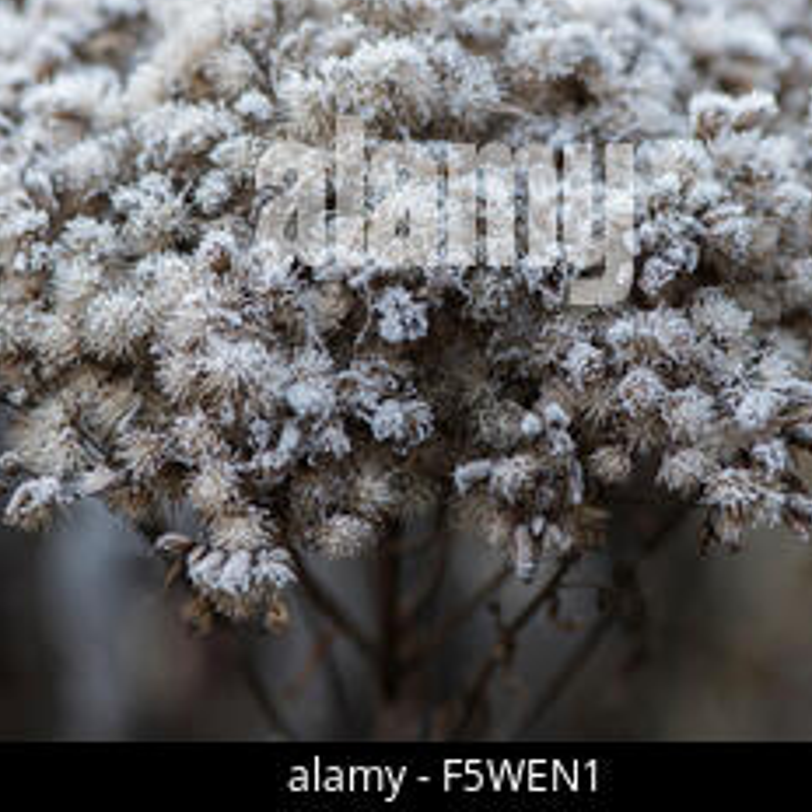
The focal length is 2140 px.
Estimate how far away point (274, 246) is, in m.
0.178
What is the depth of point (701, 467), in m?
0.173
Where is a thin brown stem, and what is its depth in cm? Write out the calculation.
Pixel: (505, 649)
Edges: (453, 736), (568, 558)
Size in the image = sqrt((568 - 453)^2 + (736 - 558)^2) = 212 px
Real size ≈ 2.0 cm
Distance from the camera = focal length * real size / size in the image = 2140 * 2.0 / 212 = 20.2 cm
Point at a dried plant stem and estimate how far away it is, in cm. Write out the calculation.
Pixel: (330, 607)
Edges: (292, 554), (372, 656)
Size in the image = sqrt((372 - 292)^2 + (656 - 554)^2) = 130 px
Real size ≈ 1.2 cm
Distance from the camera = focal length * real size / size in the image = 2140 * 1.2 / 130 = 19.8 cm
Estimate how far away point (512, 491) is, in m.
0.172
